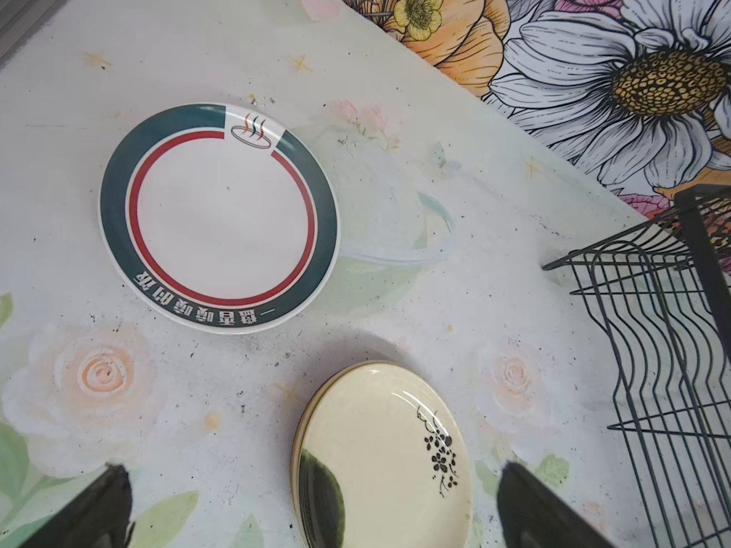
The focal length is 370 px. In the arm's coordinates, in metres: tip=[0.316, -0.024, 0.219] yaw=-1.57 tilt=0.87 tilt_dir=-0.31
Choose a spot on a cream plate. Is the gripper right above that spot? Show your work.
Cream plate: at (383, 501)
Where the gripper would land: (218, 448)
Offset right in the image ≈ 0.125 m
Offset up in the image ≈ -0.039 m
Image right, in the arm's axes = (cos(yaw), sin(yaw)) = (cos(-1.57), sin(-1.57)) = (0.001, -1.000)
Image up, in the arm's axes = (-sin(yaw), cos(yaw)) = (1.000, 0.001)
Move = offset right × image right + offset up × image up = 0.125 × (0.001, -1.000) + (-0.039) × (1.000, 0.001) = (-0.039, -0.125) m
Target = tip + move = (0.316, -0.024) + (-0.039, -0.125) = (0.277, -0.149) m
Length of the move = √((-0.039)² + (-0.125)²) = 0.131 m
Lined up (within 0.02 m)? 0.131 ≥ 0.02, so no
